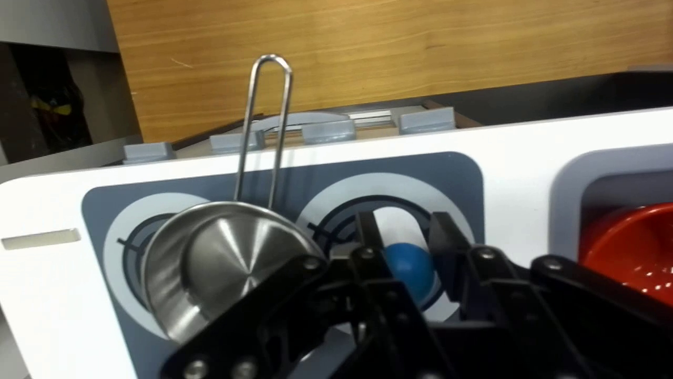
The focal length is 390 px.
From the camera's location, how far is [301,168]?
0.747 ft

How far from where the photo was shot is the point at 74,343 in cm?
29.6

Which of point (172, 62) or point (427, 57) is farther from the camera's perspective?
point (172, 62)

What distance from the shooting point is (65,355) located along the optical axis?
300mm

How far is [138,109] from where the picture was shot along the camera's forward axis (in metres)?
0.756

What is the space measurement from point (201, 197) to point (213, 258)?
43 mm

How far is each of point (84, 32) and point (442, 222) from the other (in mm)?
918

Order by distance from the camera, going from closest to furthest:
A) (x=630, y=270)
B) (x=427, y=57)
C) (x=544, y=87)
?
(x=630, y=270)
(x=544, y=87)
(x=427, y=57)

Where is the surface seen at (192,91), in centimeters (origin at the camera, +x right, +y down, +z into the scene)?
(-27.3, -18.9, 73.2)

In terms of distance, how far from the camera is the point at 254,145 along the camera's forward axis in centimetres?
27.3

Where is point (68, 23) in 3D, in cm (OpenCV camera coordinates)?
(-52.8, -32.9, 75.8)

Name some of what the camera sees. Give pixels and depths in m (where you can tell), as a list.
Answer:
- salt shaker (399, 227)
- blue cap (411, 271): 0.155 m

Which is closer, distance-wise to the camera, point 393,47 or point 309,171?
point 309,171

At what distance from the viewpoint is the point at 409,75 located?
0.675 meters

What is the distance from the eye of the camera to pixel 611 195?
24.2 cm

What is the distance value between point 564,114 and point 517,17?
0.176 metres

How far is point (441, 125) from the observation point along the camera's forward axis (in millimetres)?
255

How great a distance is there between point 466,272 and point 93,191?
233 mm
